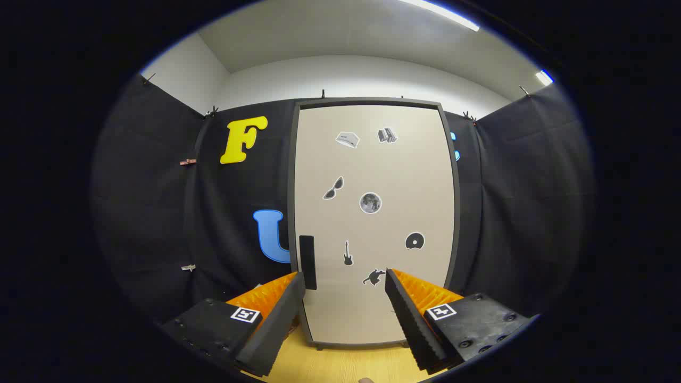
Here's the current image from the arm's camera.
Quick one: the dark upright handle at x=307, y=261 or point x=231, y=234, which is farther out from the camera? point x=231, y=234
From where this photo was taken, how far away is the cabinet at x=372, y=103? 36.1 cm
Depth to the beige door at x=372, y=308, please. 33.4 cm
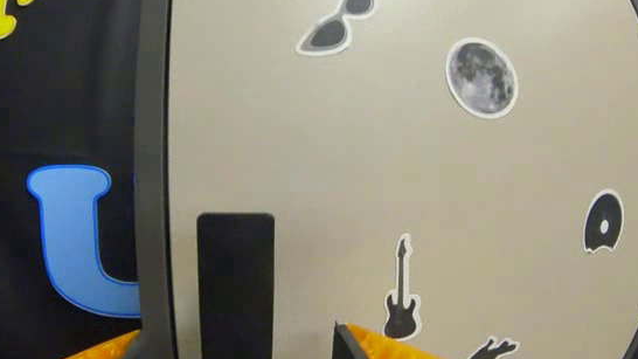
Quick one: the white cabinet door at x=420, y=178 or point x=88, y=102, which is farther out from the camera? point x=88, y=102
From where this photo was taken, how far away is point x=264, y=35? 16.6 cm
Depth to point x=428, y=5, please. 18.1 cm
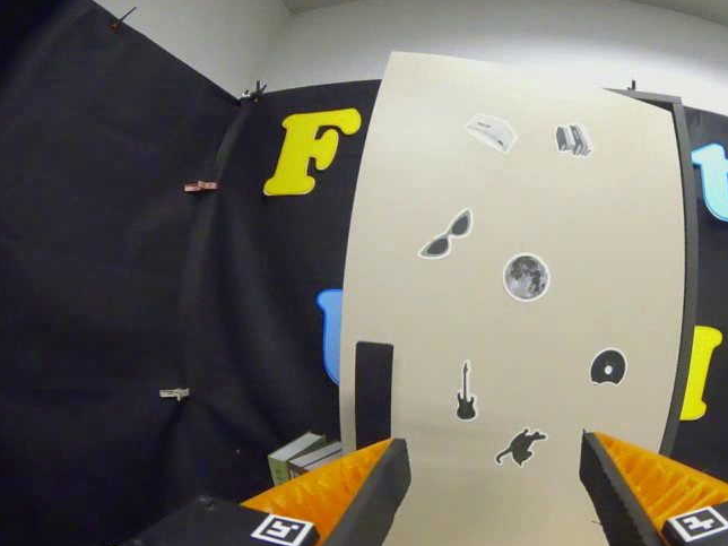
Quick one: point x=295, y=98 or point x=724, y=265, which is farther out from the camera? point x=295, y=98
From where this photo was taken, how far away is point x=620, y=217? 31.4 cm
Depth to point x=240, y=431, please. 101.5 cm
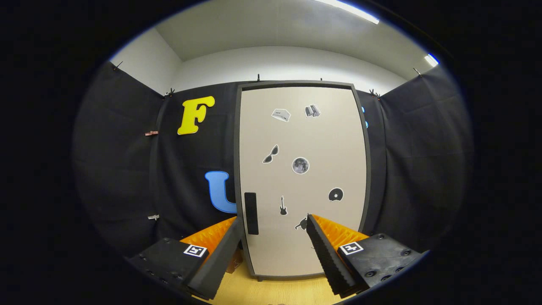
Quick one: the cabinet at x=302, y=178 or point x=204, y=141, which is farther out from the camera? point x=204, y=141
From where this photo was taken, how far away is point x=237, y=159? 36.3 cm
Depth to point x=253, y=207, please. 34.6 cm
